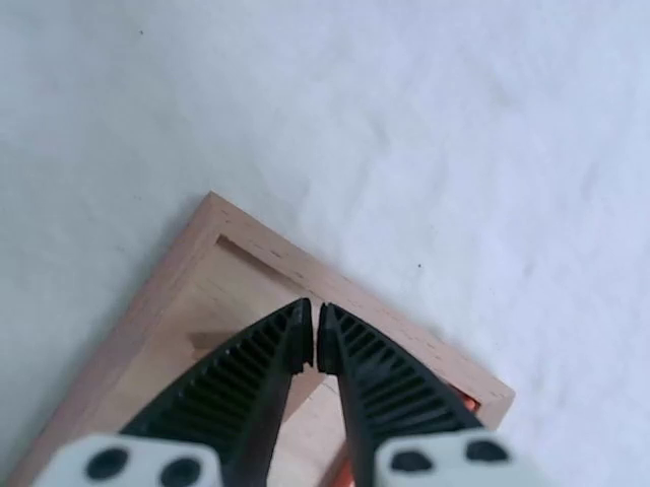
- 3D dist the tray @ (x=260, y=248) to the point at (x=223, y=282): 0.015m
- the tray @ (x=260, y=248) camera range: 0.137m
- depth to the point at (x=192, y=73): 0.136m
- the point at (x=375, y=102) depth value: 0.147m
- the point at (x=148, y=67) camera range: 0.134m
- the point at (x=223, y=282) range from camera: 0.137m
